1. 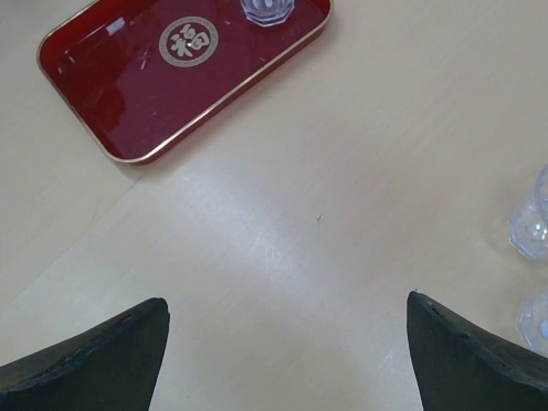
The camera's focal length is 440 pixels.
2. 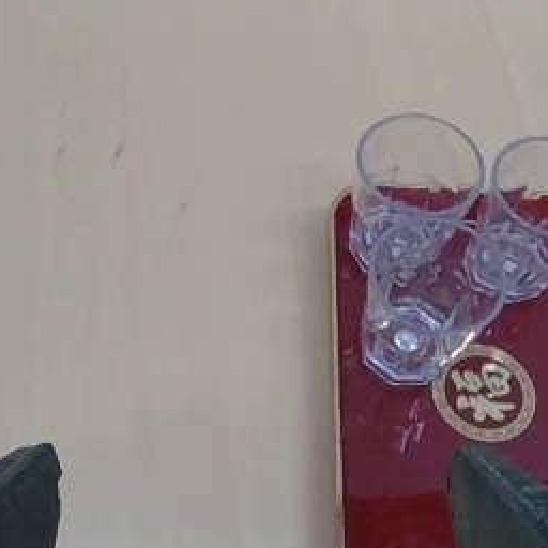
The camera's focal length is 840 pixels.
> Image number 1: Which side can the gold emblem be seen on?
Left.
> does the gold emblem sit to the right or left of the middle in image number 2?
Right.
